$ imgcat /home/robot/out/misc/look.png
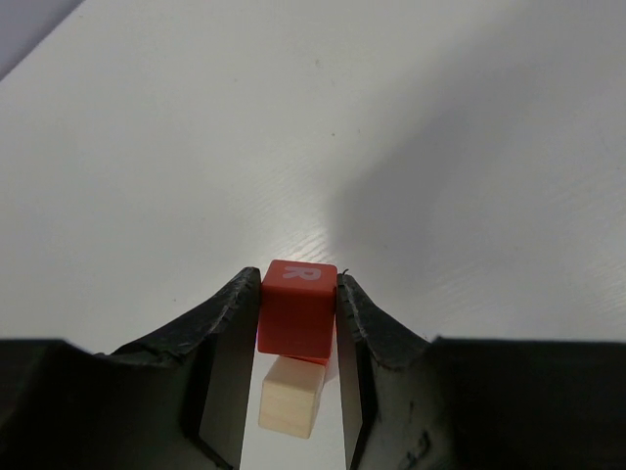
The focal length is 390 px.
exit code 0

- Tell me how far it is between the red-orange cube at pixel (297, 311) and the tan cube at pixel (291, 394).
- It's about 7.7 centimeters.
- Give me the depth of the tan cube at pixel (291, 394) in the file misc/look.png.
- 19.9 centimeters.
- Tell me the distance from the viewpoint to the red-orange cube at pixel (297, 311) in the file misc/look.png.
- Looks like 14.4 centimeters.
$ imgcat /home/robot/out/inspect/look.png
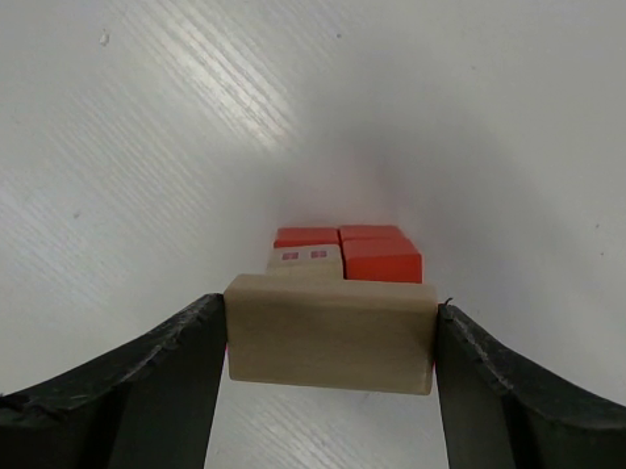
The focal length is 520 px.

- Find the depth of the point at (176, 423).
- 10.8 centimeters from the camera.
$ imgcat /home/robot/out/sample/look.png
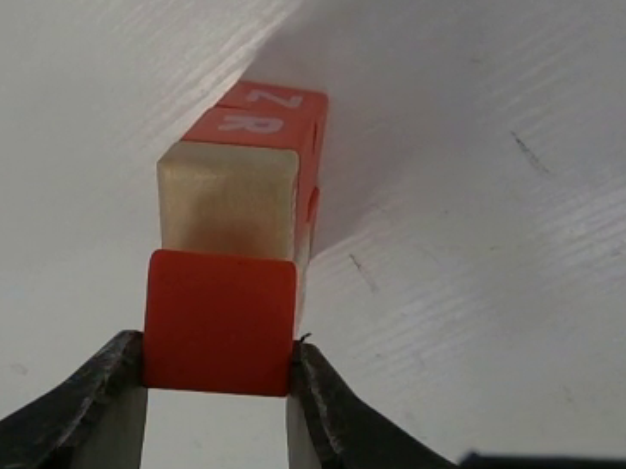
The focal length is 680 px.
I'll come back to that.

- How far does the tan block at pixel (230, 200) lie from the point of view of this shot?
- Its depth is about 14.4 centimeters.
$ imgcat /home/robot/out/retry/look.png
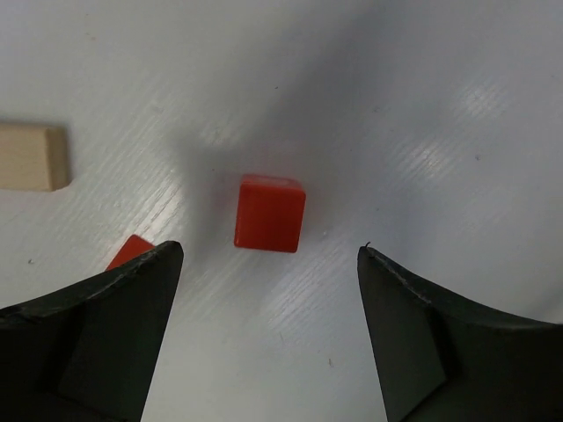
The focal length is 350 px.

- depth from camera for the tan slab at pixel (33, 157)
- 15.3 centimeters.
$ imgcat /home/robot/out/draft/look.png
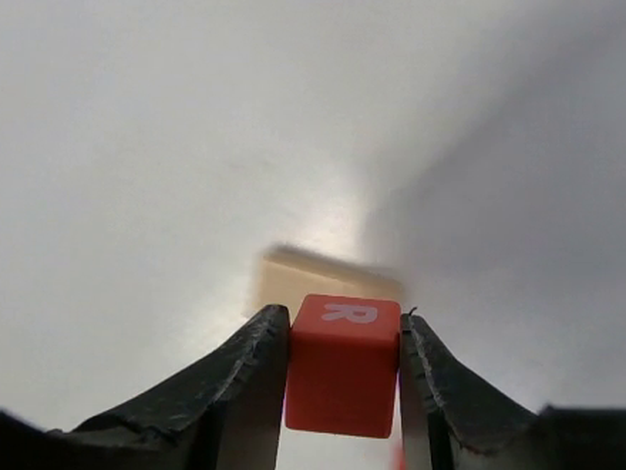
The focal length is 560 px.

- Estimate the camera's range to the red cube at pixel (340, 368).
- It's 13.4 centimeters away.
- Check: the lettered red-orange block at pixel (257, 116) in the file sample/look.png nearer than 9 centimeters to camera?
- no
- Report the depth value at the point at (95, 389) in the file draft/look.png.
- The camera is 27.5 centimeters from the point at (95, 389) in the file draft/look.png.
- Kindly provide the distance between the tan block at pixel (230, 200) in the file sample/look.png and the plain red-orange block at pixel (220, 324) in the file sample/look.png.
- They're about 2.8 centimeters apart.
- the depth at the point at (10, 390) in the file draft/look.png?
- Estimated at 28.5 centimeters.
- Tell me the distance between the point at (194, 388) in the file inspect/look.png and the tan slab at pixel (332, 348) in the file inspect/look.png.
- That's roughly 4.2 centimeters.
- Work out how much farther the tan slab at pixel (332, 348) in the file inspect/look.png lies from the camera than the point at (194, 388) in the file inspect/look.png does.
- 2.6 centimeters more distance.
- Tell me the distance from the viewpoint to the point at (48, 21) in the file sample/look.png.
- Looks like 21.0 centimeters.
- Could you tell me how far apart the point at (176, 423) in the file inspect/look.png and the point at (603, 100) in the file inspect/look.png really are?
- It comes to 24.3 centimeters.
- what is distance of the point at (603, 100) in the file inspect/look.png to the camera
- About 24.4 centimeters.
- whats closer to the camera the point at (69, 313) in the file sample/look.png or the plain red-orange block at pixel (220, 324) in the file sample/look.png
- The plain red-orange block at pixel (220, 324) in the file sample/look.png.
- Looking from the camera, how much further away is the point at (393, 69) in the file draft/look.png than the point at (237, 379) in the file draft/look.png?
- I'd say 13.0 centimeters.
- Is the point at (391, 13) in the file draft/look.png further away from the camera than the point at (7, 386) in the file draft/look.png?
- no
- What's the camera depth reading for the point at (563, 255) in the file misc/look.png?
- Around 21.6 centimeters.
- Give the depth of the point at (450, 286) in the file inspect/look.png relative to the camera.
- About 26.4 centimeters.
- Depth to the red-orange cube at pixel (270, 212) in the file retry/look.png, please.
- I'd estimate 15.2 centimeters.
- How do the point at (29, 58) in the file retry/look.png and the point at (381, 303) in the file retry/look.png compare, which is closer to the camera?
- Closer: the point at (381, 303) in the file retry/look.png
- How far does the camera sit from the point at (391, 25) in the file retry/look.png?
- Approximately 16.2 centimeters.
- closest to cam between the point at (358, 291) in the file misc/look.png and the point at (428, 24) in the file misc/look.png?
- Should be the point at (358, 291) in the file misc/look.png.
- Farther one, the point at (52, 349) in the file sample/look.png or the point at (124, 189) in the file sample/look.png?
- I'd go with the point at (52, 349) in the file sample/look.png.
